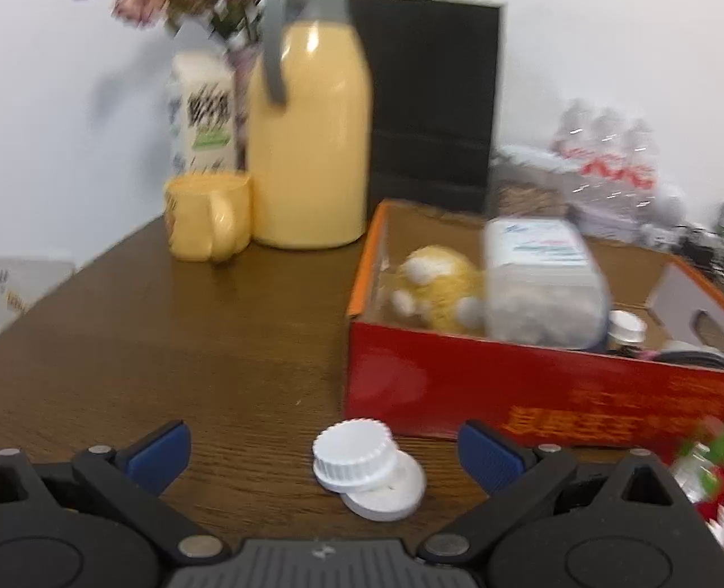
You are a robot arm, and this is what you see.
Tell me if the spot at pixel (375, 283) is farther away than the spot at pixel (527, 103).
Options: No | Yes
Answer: No
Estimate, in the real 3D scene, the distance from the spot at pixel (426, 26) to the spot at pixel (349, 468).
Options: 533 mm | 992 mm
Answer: 533 mm
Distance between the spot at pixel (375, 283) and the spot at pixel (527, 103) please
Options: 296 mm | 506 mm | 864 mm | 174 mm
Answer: 506 mm
